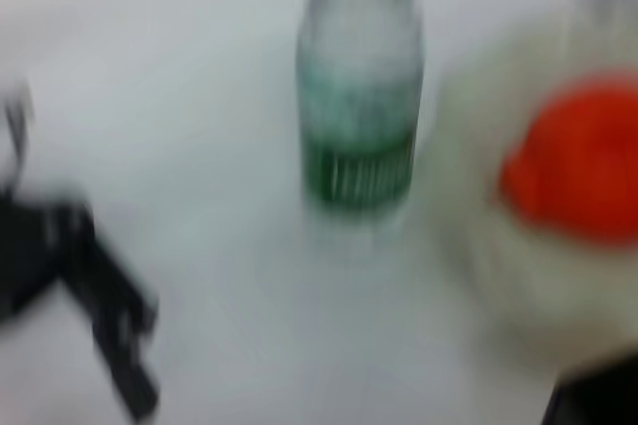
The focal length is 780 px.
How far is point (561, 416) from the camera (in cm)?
24.9
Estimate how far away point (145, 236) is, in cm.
43.4
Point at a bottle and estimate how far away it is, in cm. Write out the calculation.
Location: (360, 89)
Edges: (297, 50), (423, 50)
Apparent size = 423 - 297 = 126 px
True size ≈ 5.7 cm
Distance from the camera = focal length * true size / apparent size = 780 * 5.7 / 126 = 35.3 cm
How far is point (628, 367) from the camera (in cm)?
25.0
